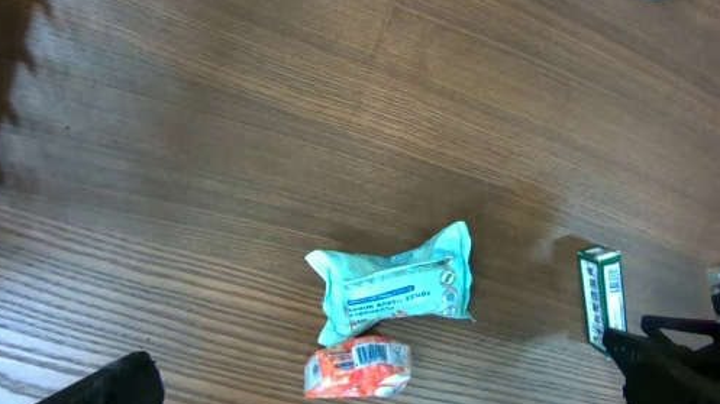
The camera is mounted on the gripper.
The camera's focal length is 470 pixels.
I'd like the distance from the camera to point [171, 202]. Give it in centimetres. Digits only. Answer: 33.9
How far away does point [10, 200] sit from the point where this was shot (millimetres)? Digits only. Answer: 320
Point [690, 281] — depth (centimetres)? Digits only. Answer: 43.9
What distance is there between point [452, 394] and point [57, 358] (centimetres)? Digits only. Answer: 29.9
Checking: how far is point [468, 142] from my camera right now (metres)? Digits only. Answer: 0.378
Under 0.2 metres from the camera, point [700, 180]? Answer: no
